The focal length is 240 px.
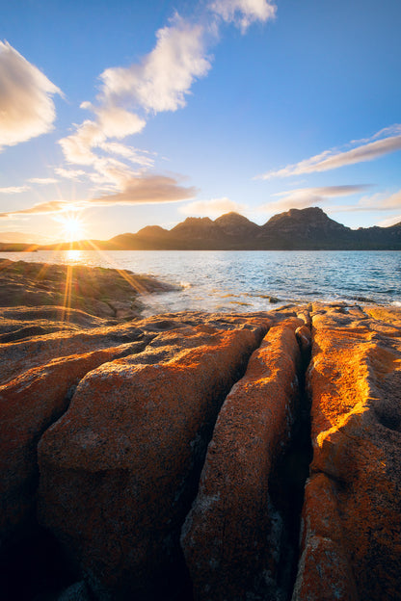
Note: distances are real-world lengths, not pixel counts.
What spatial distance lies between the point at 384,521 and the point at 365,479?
37 centimetres

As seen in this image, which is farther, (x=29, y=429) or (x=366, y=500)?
(x=29, y=429)

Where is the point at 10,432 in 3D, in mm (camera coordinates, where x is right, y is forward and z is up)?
(-2615, 3322, -1820)

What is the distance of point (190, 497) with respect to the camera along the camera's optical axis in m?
3.19

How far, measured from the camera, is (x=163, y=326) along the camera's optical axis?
8.35m

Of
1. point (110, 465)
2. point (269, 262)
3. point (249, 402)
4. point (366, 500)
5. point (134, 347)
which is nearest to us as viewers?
point (366, 500)

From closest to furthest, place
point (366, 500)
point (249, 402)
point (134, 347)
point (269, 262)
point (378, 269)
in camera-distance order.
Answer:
point (366, 500) < point (249, 402) < point (134, 347) < point (378, 269) < point (269, 262)

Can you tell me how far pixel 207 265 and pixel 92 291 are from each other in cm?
4676

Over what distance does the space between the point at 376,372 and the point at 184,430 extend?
11.5 feet

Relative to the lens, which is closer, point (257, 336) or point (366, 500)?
point (366, 500)

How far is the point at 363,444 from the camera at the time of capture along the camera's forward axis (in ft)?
9.72

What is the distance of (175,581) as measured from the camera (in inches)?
114

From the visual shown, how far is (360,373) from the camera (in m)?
4.29

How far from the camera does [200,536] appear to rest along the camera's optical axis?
2633 millimetres

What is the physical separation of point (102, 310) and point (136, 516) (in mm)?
12722

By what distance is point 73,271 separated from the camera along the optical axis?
84.8 ft

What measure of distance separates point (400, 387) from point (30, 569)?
5768mm

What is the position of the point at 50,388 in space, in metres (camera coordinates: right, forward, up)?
(-2.40, 3.88, -1.41)

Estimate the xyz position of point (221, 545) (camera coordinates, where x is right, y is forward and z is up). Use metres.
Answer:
(0.22, 2.59, -2.63)

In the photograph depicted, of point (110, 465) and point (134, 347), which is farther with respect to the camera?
point (134, 347)

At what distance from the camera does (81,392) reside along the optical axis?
12.1 feet

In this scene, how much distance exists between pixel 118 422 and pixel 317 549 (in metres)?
2.61

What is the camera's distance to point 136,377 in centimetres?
392
